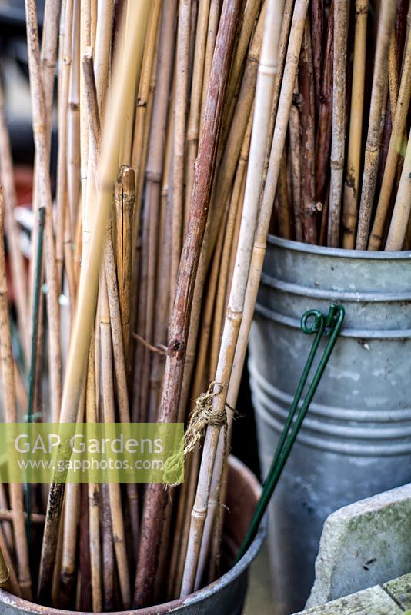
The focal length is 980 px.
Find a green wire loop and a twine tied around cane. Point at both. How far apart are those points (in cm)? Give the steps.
Green wire loop: pixel (290, 435), depth ≈ 79.9 cm
Twine tied around cane: pixel (196, 430), depth ≈ 72.7 cm
Gap in the image plane ≈ 7.7 cm
Depth gap = 79.9 - 72.7 = 7.2 cm
Straight-line distance = sqrt(gap in the image plane^2 + depth gap^2) = sqrt(7.7^2 + 7.2^2) = 10.5 cm
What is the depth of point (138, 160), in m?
0.780
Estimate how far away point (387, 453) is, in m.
0.826
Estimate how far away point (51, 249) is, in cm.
81.1
